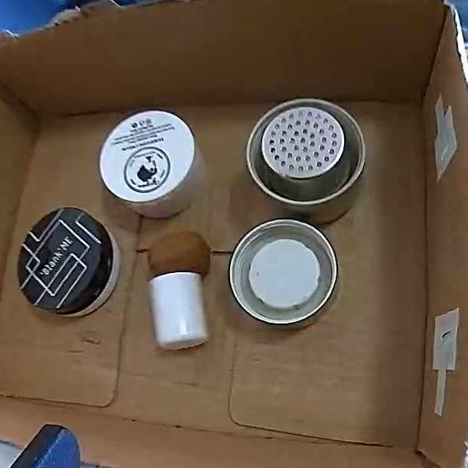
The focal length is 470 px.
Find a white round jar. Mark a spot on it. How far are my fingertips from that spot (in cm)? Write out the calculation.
Where the fingertips would meet: pixel (274, 425), depth: about 12.9 cm
White round jar: pixel (148, 162), depth: about 29.1 cm
Ahead = object depth - fingertip depth = 29.1 - 12.9 = 16.2 cm
Right of the fingertips: about -8.0 cm
Down from the fingertips: about -12.2 cm
Distance = sqrt(ahead^2 + right^2 + down^2) = sqrt(16.2^2 + (-8.0)^2 + (-12.2)^2) = 21.8 cm
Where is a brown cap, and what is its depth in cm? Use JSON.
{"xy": [180, 253], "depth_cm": 29.7}
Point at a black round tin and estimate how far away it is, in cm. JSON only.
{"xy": [64, 271], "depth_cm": 29.4}
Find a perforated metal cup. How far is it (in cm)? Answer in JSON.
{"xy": [305, 152], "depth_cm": 25.3}
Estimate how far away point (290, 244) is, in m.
0.279
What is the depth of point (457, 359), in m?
0.203
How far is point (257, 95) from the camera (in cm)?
32.0
